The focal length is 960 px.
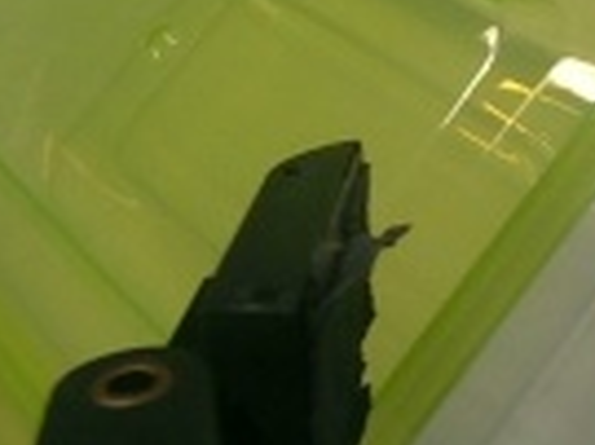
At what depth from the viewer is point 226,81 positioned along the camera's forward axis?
0.210 m

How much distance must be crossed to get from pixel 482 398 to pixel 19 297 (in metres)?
0.109

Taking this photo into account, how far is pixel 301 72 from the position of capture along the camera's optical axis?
0.200m

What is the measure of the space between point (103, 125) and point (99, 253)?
3.1 centimetres

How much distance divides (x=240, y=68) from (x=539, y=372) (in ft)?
0.315

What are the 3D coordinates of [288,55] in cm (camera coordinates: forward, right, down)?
(20.4, -0.1, -3.5)

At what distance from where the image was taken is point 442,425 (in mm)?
158

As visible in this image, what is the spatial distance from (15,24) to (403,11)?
0.359 ft

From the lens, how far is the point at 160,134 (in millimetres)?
214

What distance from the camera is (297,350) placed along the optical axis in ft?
0.247

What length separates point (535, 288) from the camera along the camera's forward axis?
156 mm

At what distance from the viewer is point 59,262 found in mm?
216

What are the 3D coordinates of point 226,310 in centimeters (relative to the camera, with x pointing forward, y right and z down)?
(7.5, -0.5, 0.7)

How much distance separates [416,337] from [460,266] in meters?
0.015

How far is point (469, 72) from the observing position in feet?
0.587

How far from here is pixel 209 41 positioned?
0.217 metres

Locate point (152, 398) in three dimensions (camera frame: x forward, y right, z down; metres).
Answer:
(0.072, -0.010, 0.012)

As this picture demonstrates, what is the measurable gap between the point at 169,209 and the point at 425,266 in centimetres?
6.2
